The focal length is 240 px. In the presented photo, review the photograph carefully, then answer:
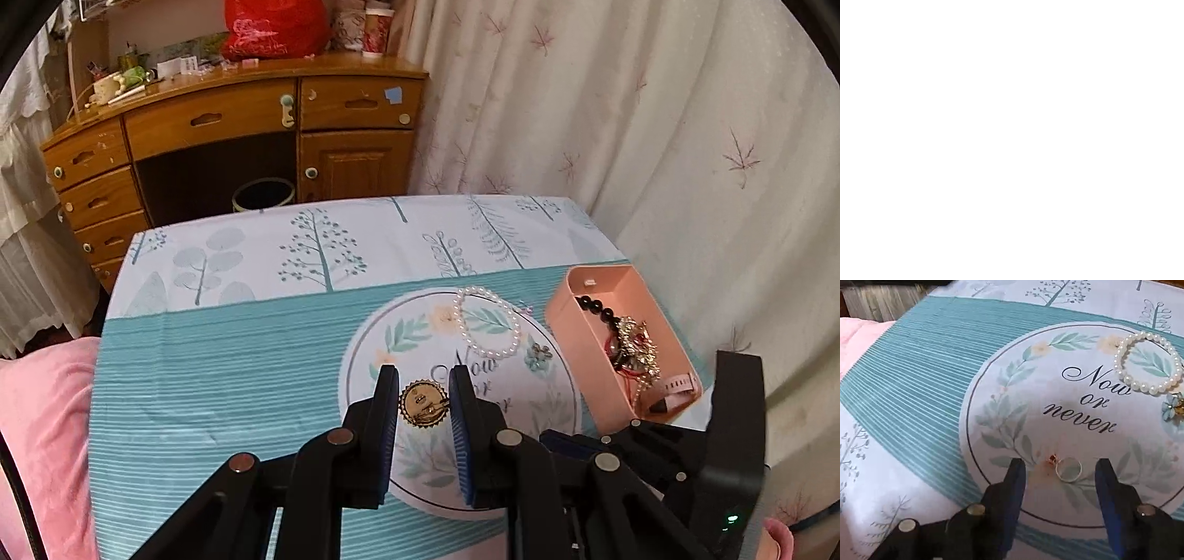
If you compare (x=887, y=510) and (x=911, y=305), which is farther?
(x=911, y=305)

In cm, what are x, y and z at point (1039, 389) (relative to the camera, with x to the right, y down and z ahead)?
(2.2, -2.5, 19.1)

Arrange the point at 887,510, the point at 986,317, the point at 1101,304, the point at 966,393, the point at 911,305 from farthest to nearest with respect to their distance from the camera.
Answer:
the point at 911,305 → the point at 986,317 → the point at 1101,304 → the point at 966,393 → the point at 887,510

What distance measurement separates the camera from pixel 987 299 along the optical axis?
30.6 cm

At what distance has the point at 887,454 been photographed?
189 millimetres

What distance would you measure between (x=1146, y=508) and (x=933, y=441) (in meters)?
0.161

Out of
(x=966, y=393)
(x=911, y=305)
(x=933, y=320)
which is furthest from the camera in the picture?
(x=911, y=305)

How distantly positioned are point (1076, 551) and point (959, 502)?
0.267 ft

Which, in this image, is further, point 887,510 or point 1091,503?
point 887,510

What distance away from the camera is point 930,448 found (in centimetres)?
18.3

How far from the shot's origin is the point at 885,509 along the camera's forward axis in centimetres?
16.1

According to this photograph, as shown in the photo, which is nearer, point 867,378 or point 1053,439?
point 1053,439

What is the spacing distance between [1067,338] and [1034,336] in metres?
0.036

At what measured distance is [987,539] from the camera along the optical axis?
68 millimetres

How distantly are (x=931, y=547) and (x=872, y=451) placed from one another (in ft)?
0.546

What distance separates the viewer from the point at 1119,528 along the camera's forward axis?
0.232 feet

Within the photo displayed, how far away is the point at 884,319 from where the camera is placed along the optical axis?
1.515m

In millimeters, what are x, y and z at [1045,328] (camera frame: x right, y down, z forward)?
(34, -98, 237)

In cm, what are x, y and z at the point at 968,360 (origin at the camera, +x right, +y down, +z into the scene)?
(-4.5, -5.9, 23.2)

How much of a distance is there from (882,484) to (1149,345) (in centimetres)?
27.6

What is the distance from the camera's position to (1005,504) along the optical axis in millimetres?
82

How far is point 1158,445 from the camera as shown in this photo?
5.50 inches

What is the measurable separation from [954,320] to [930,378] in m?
0.107
